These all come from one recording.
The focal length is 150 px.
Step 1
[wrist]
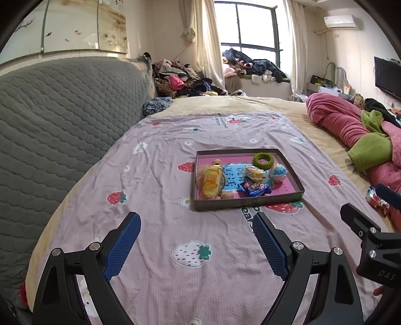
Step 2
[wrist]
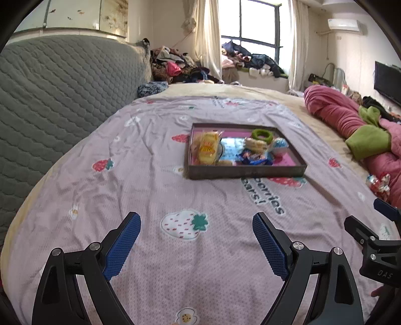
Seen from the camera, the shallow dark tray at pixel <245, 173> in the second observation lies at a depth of 33.7 centimeters.
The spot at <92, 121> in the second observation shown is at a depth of 60.0 centimeters.
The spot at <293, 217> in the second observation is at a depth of 23.9 centimeters.
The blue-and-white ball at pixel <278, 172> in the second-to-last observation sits 39.0 centimeters from the camera.
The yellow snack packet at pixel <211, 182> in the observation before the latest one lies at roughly 38.8 centimeters from the camera.
